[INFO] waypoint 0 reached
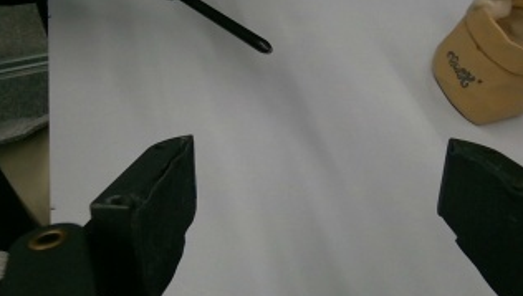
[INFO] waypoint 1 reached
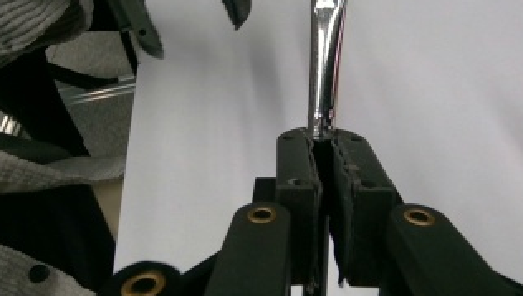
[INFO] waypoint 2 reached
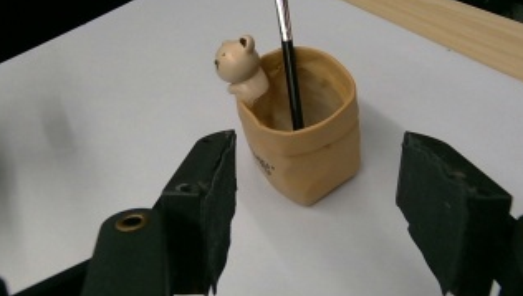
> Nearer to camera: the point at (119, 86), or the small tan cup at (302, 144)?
small tan cup at (302, 144)
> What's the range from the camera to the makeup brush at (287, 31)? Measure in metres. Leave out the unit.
0.219
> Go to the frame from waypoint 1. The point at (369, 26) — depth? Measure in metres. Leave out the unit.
0.326
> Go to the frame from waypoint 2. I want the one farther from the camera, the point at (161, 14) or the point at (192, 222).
point at (161, 14)
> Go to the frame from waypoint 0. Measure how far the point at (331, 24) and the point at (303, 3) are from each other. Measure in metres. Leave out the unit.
0.039
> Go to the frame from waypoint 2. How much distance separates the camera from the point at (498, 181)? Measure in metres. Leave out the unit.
0.221
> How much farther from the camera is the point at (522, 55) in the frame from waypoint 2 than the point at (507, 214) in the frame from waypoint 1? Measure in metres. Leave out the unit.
0.101
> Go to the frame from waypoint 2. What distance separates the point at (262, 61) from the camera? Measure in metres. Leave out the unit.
0.230
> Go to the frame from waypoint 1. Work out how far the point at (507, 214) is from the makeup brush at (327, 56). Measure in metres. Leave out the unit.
0.190
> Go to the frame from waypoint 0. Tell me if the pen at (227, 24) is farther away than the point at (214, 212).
No.
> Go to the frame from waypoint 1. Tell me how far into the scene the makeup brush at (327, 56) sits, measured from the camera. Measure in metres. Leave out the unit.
0.089
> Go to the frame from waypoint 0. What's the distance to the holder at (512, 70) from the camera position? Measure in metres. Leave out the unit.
0.218
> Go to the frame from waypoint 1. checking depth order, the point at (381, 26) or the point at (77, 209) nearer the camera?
point at (381, 26)
